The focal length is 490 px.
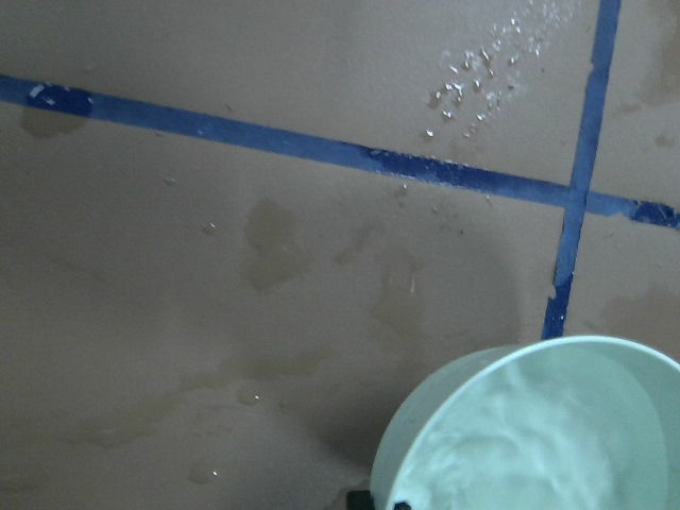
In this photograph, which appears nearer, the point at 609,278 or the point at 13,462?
the point at 13,462

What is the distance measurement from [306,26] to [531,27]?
9.8 centimetres

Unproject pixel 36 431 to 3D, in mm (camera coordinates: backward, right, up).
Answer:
(-193, -119, -68)

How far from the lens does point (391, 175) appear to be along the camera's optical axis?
20.9cm

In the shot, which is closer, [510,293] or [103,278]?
[103,278]

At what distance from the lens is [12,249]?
188 mm

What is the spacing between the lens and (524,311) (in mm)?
222

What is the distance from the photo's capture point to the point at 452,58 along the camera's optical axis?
209mm

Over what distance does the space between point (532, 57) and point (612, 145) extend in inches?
2.14

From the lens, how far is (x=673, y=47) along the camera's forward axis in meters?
0.23

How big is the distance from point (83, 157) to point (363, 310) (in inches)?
4.98

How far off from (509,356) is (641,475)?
0.09 meters

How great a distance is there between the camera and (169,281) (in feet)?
0.65

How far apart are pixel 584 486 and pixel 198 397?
6.34 inches

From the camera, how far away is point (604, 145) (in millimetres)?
223

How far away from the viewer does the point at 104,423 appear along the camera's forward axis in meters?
0.20

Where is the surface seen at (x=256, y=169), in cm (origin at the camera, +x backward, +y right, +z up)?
(-20.0, -3.4, 3.6)

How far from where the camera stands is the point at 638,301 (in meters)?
0.23

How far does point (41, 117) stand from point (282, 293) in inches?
4.46

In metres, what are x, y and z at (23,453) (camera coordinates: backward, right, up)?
(-0.193, -0.124, -0.077)

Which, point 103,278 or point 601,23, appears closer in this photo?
point 103,278
